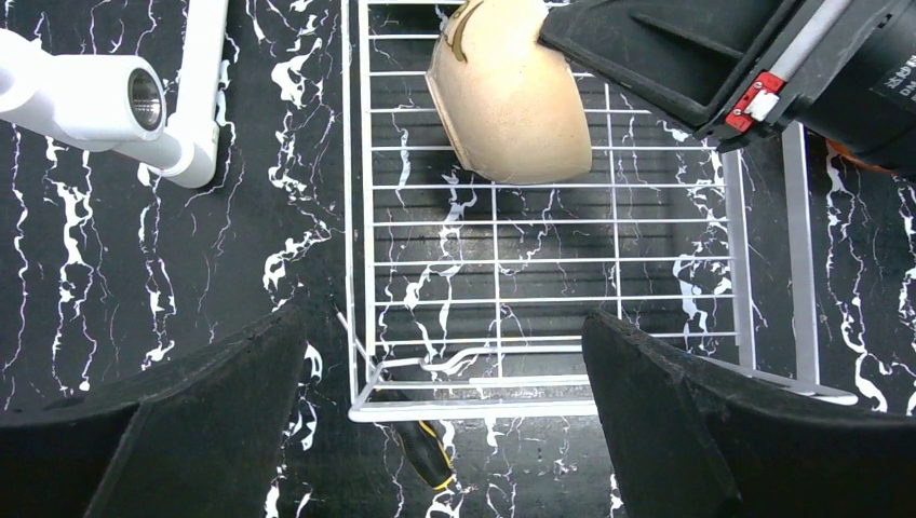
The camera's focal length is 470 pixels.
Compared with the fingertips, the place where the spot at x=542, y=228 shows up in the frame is higher.
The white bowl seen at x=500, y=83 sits 121 mm from the gripper's fingertips.
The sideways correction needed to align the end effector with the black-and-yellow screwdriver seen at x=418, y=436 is 20 mm left.
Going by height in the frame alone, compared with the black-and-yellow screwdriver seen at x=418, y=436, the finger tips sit higher.
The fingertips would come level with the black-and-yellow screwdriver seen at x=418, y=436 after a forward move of 35 mm.
